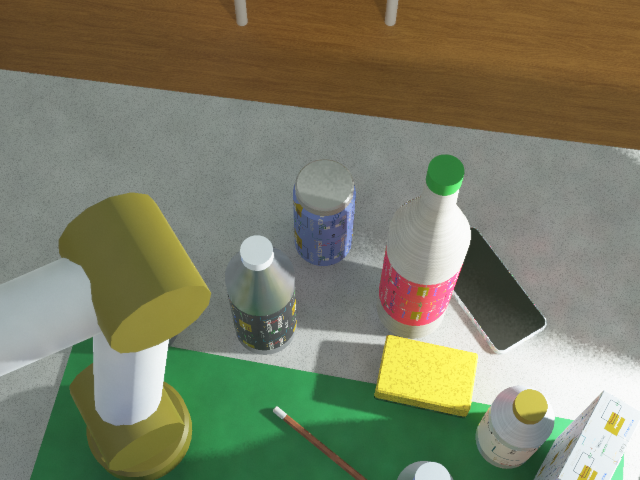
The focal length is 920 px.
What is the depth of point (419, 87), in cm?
227.8
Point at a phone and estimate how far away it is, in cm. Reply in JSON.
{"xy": [495, 298], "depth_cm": 102.3}
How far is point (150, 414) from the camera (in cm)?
83.7
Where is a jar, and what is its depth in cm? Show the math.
Position in the image: (323, 212)
Edges: (294, 212), (353, 212)
Apparent size = 353 - 294 = 59 px
Physical size ~ 6.1 cm
Distance from the camera = focal length * physical size / apparent size = 920 * 6.1 / 59 = 95.1 cm
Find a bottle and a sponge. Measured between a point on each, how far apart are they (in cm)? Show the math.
Bottle: pixel (262, 296), depth ~ 87.0 cm
Sponge: pixel (426, 376), depth ~ 95.7 cm
Difference in the image plane ~ 18.7 cm
Depth difference = 95.7 - 87.0 = 8.7 cm
Distance = sqrt(difference in the image plane**2 + depth difference**2) = sqrt(18.7**2 + 8.7**2) = 20.6 cm
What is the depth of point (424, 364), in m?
0.96
